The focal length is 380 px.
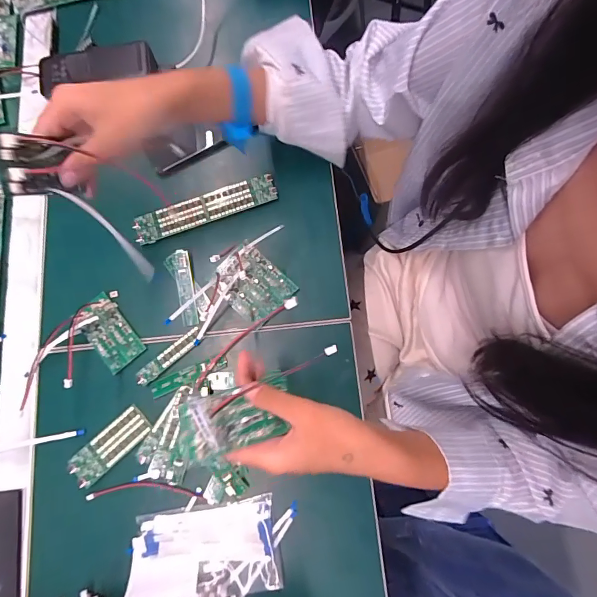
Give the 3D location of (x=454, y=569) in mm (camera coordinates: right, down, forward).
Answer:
(224, 390, 561)

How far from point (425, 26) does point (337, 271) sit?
9.45 inches

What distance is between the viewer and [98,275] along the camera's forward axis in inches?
19.35

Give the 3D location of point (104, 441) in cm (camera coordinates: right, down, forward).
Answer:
(-20.1, 14.8, 39.9)

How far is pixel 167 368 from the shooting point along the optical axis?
16.23 inches

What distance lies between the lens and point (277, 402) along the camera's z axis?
283 mm

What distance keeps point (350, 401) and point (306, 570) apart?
0.544 feet

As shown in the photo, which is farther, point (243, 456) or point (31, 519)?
point (31, 519)

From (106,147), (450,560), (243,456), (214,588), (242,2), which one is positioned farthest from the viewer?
(450,560)

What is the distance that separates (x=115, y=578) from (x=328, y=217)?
0.428m

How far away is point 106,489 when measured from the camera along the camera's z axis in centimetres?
39.2

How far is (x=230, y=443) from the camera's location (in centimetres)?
27.8

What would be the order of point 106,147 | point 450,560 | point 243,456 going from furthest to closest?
point 450,560
point 106,147
point 243,456

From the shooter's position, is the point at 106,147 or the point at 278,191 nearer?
the point at 106,147

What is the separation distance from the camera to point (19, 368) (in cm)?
43.6

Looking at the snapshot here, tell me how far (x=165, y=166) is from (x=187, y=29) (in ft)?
0.738

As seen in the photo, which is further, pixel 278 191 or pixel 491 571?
pixel 491 571

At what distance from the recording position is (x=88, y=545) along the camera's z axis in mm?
386

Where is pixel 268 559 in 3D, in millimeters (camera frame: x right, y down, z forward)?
(-29, 251, 374)

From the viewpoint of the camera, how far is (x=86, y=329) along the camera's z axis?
417mm

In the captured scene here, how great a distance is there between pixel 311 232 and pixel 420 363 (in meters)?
0.239

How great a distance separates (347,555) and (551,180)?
379 millimetres

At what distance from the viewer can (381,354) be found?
20.62 inches
